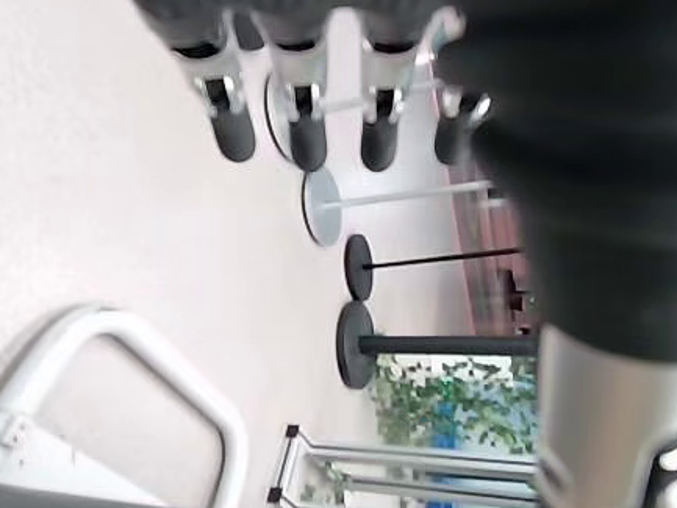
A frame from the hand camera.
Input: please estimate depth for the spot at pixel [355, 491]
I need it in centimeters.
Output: It's 139.8 centimeters away.
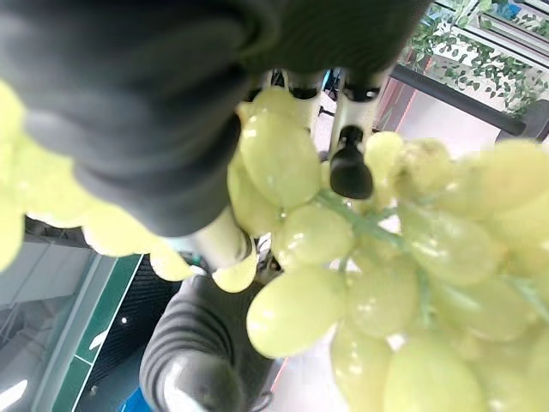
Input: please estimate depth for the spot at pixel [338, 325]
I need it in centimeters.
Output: It's 9.8 centimeters away.
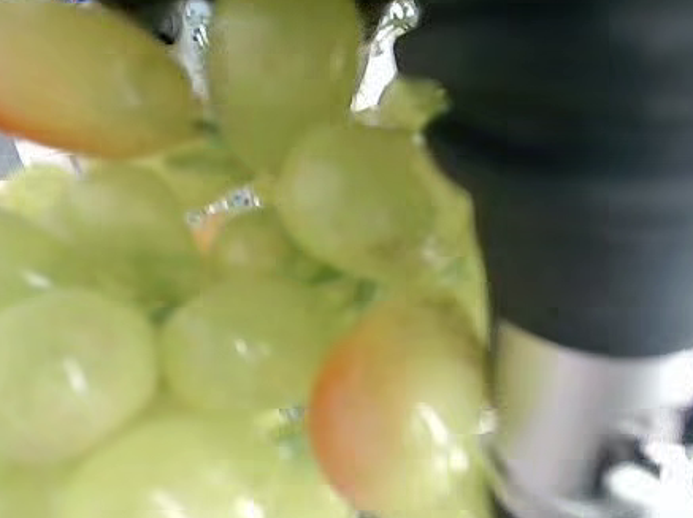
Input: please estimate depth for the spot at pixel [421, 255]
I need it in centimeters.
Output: It's 8.4 centimeters away.
